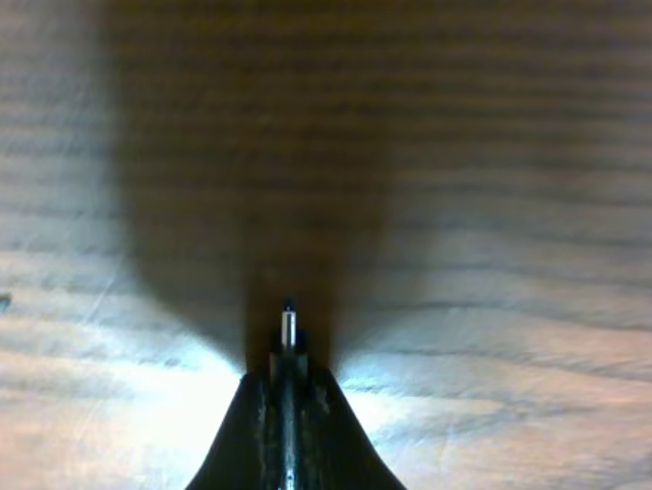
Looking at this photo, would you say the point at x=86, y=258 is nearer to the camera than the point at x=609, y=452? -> yes
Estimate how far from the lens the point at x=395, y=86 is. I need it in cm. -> 7.3
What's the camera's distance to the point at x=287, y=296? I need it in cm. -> 9.0
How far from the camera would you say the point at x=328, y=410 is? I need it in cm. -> 7.9
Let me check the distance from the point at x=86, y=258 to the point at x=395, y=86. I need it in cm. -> 6.1
